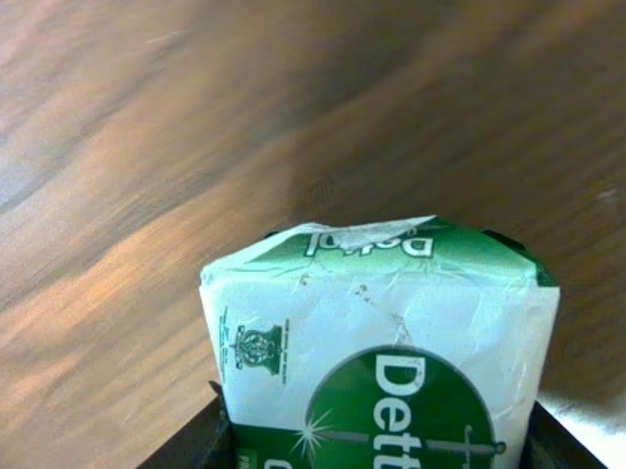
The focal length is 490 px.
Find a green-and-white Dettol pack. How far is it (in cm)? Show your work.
Location: (383, 318)
Edge pixels: (220, 368), (541, 368)
Size in pixels = 541 - 220 = 321 px
Real size ≈ 4.9 cm
Depth = focal length * real size / size in pixels = 490 * 4.9 / 321 = 7.5 cm
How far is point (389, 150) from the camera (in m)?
0.10
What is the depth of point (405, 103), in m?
0.10
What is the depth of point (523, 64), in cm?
9.4
